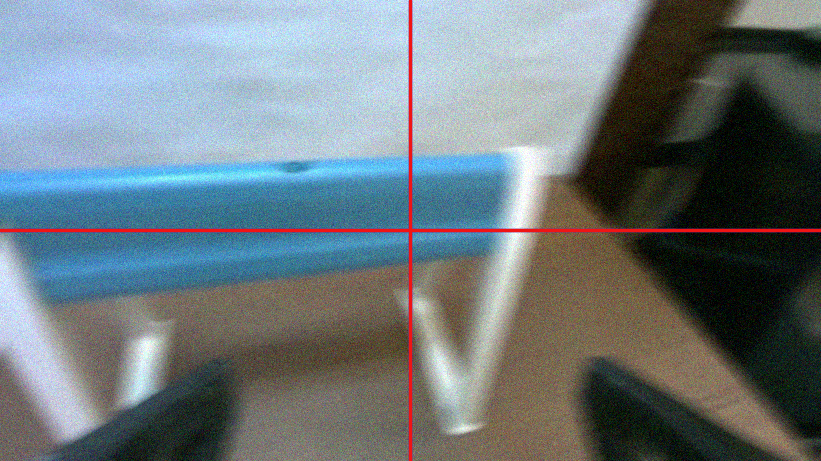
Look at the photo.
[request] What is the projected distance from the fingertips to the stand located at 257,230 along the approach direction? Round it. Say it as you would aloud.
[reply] Thirteen centimetres
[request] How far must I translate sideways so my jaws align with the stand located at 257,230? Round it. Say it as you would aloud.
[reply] Left: nine centimetres
